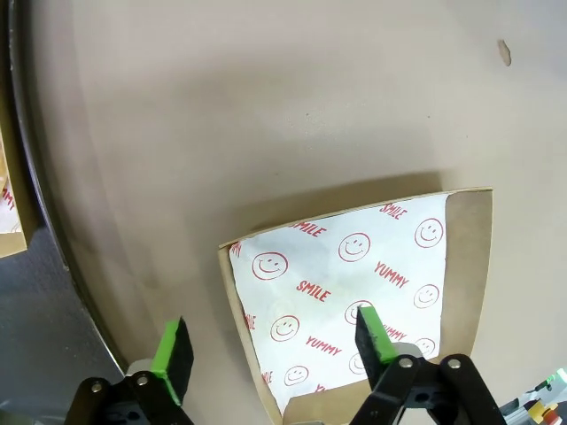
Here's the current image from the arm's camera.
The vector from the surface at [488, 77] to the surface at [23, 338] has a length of 35.2 centimetres.
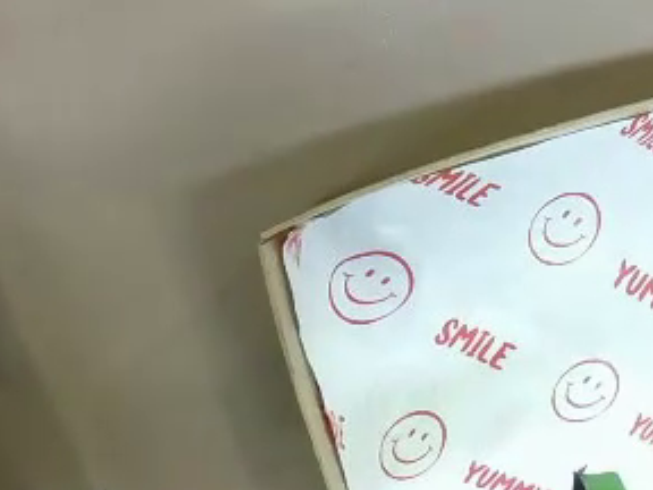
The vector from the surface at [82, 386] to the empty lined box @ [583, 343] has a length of 11.7 centimetres.
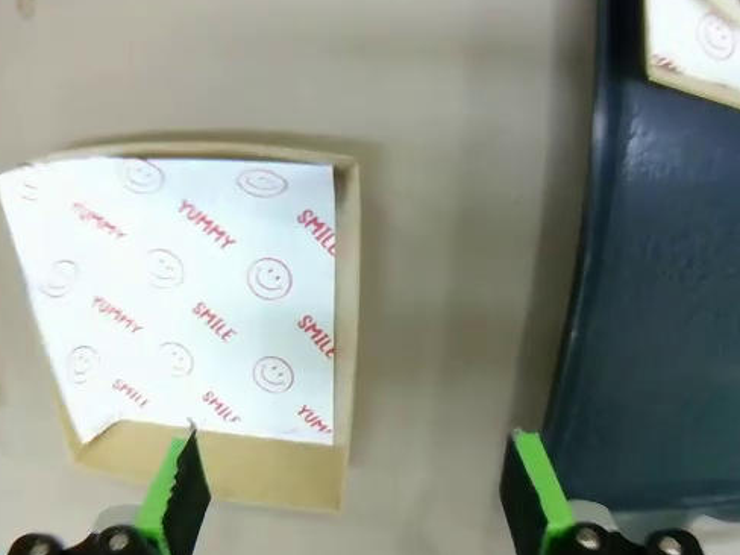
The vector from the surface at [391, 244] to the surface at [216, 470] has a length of 12.7 centimetres.
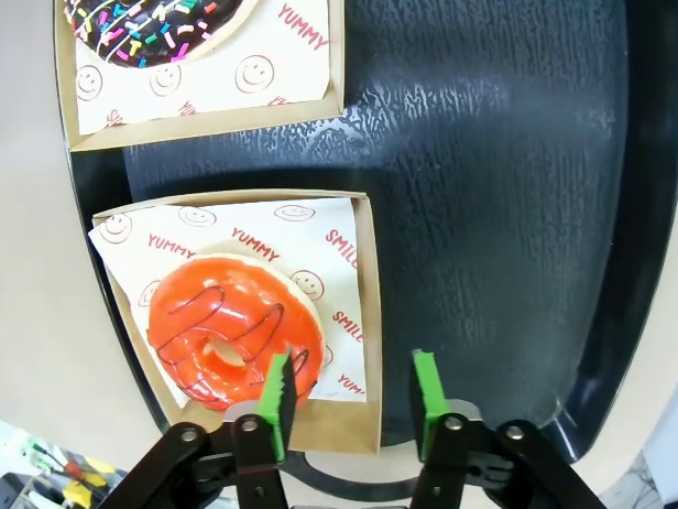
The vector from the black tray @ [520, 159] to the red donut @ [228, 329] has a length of 14.7 centimetres.
